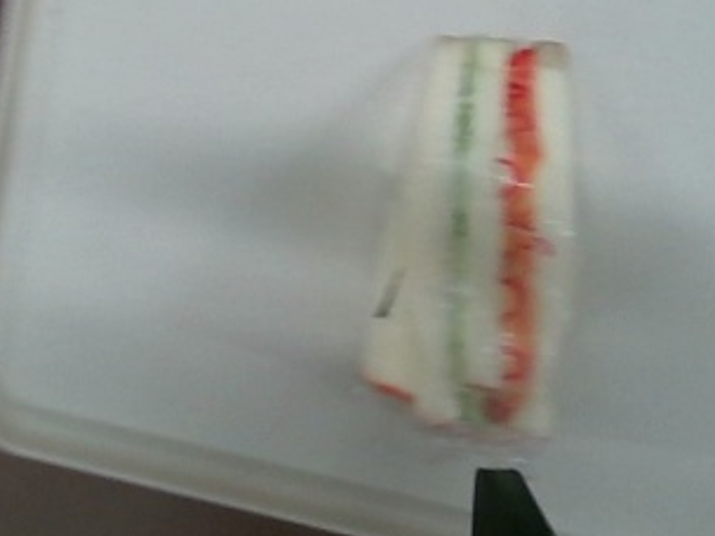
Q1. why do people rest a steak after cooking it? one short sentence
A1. resting helps the meat hold on to its juices when you cut it.

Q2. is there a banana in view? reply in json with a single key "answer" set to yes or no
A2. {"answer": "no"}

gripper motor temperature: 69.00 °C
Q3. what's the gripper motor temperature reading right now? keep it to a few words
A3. 69.00 °c

Q4. Need to know the nearer one: the point at (64, 356) or the point at (528, 233).
A4. point at (528, 233)

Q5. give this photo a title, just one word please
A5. sandwich

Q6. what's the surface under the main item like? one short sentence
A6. it's a plain, pale surface with a raised rim and a rounded corner.

